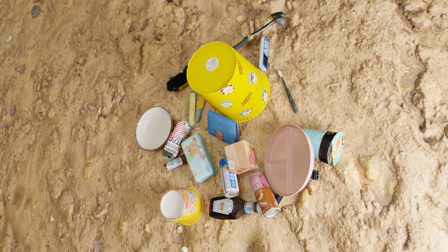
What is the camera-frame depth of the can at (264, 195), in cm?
104.8
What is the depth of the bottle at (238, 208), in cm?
110.4
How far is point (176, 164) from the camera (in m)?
1.261
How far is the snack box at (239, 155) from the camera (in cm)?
111.3
